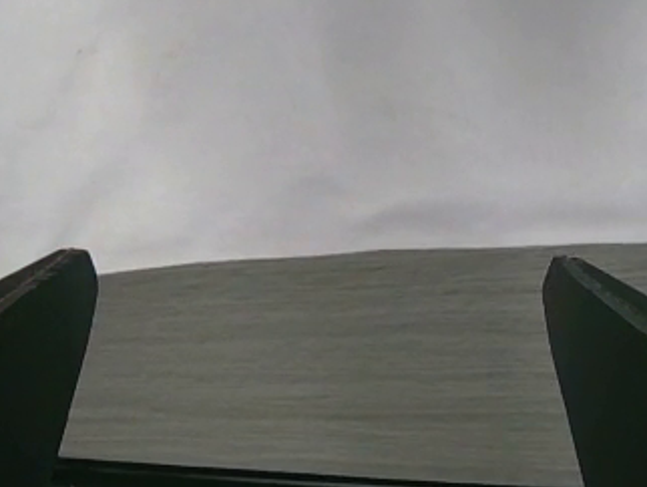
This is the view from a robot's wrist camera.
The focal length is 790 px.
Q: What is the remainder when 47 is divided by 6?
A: The remainder is 5.
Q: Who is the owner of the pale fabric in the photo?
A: The photo does not show who owns the fabric, so I cannot tell.
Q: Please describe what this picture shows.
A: Two dark gripper fingers are open above a grey, wood-grained surface, with a smooth, pale white cloth covering the upper part of the view.
Q: Is the point at pixel (527,238) more in the foreground than point (91,437)? (Y/N)
A: Y
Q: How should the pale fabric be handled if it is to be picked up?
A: It should be pinched gently at its edge and lifted slowly to avoid creasing it.
